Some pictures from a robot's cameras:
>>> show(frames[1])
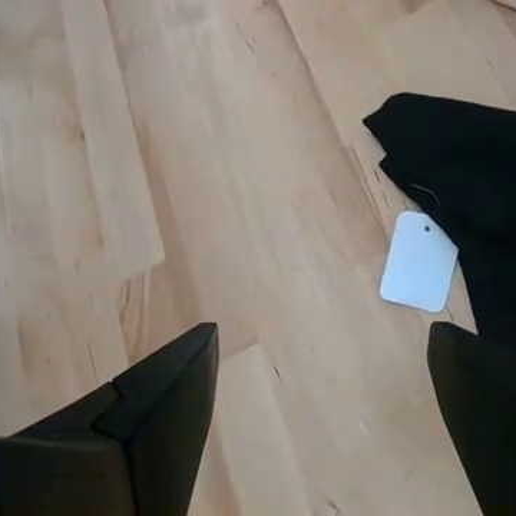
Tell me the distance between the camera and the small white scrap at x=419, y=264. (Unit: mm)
Around 255 mm.

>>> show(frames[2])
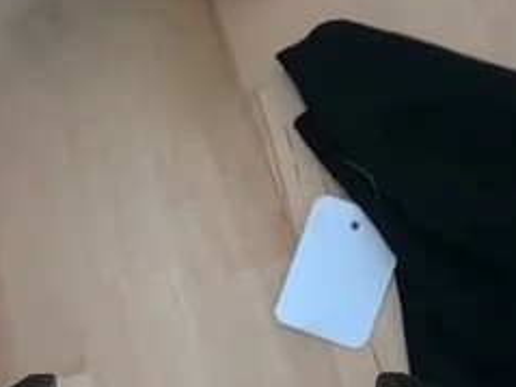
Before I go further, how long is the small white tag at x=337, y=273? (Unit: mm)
Around 50 mm.

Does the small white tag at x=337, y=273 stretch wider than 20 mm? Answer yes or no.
Yes.

